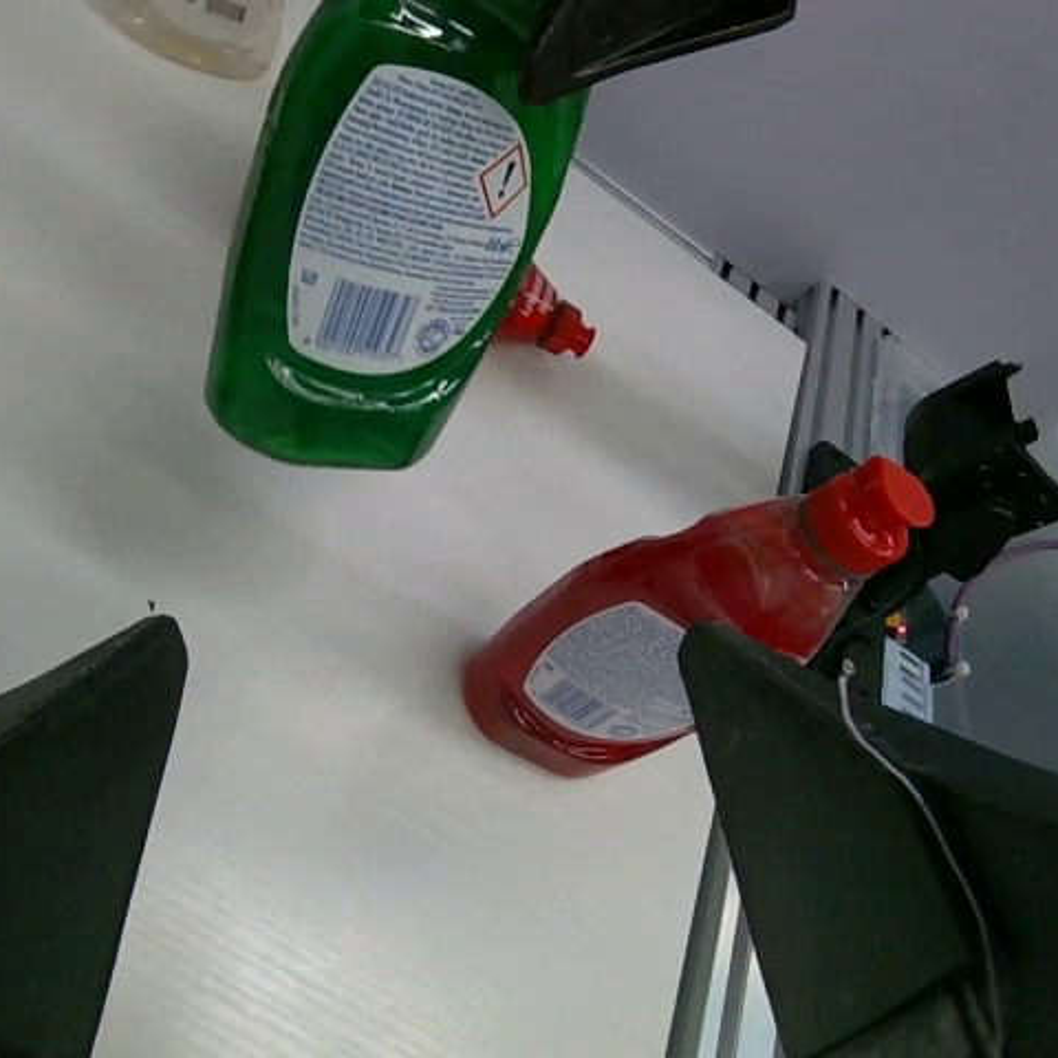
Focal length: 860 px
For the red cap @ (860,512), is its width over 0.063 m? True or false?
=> false
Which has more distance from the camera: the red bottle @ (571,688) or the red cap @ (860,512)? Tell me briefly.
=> The red bottle, it's more distant.
